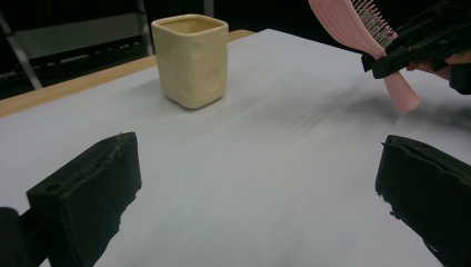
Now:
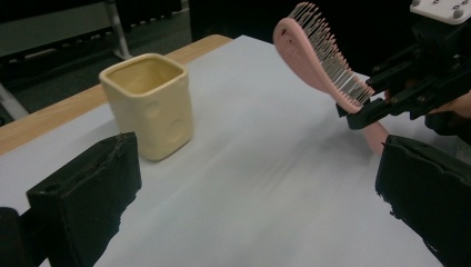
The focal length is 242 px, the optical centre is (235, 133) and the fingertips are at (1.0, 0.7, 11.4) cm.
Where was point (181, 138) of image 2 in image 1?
[216, 91]
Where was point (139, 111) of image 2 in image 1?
[185, 49]
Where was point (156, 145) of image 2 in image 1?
[194, 89]
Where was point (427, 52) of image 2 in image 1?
[448, 6]
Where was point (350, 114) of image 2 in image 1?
[376, 60]
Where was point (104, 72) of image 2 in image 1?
[157, 22]
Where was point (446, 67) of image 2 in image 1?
[465, 14]
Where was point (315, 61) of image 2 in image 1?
[349, 2]
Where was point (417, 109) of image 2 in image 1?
[438, 53]
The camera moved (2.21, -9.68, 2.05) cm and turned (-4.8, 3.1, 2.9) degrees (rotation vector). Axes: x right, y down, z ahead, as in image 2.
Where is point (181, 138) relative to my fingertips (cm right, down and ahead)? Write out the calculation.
In image 1: (216, 91)
Lens distortion: small
With the camera's turn undone = (216, 91) rotated by (4.8, -3.1, -2.9) degrees = (200, 71)
Disparity in y = 71 - 138 = -67 px
Pixels from centre = 71 - 133 = -62 px
Depth = (focal length · move down - pixels from centre · move ahead) / disparity = (242 · (-9.68) - (-62) · 2.05) / (-67) = (-2342.56 - (-127.1)) / (-67) = -2215.46 / (-67) = 33.1 cm
Right of the camera = (x - centre x) · depth / focal length = (181 - 235) · 33.1 / 242 = -7.4 cm
Down from the camera = (y - centre y) · depth / focal length = (138 - 133) · 33.1 / 242 = 0.7 cm
From the fingertips = (right, down, depth) - fingertips = (-7.4, 0.7, 33.1) - (1.0, 0.7, 11.4) = (-8.4, 0.0, 21.7) cm
Between the fingers? no
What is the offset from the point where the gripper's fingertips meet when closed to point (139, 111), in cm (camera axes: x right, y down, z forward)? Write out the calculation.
In image 1: (185, 49)
Lens distortion: small
With the camera's turn undone = (185, 49) rotated by (4.8, -3.1, -2.9) degrees = (164, 27)
Disparity in y = 27 - 111 = -84 px
Pixels from centre = 27 - 133 = -106 px
Depth = (focal length · move down - pixels from centre · move ahead) / disparity = (242 · (-9.68) - (-106) · 2.05) / (-84) = (-2342.56 - (-217.3)) / (-84) = -2125.26 / (-84) = 25.3 cm
Right of the camera = (x - centre x) · depth / focal length = (139 - 235) · 25.3 / 242 = -10.0 cm
Down from the camera = (y - centre y) · depth / focal length = (111 - 133) · 25.3 / 242 = -2.3 cm
From the fingertips = (right, down, depth) - fingertips = (-10.0, -2.3, 25.3) - (1.0, 0.7, 11.4) = (-11.0, -3.0, 13.9) cm
Between the fingers? no
